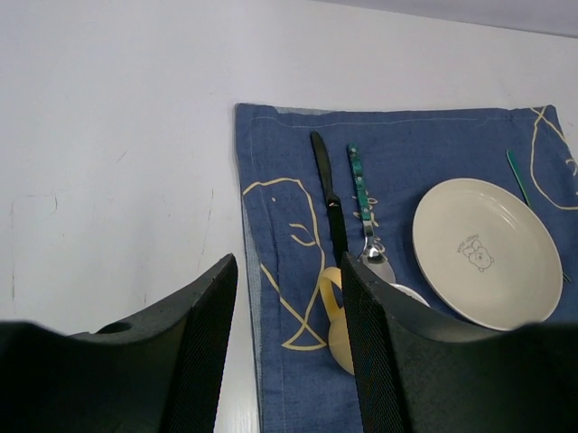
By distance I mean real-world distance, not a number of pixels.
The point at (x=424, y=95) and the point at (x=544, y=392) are twenty-three inches apart.
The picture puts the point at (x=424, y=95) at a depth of twenty-two inches.
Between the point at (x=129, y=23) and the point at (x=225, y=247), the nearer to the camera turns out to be the point at (x=225, y=247).
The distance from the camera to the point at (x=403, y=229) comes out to seventeen inches.
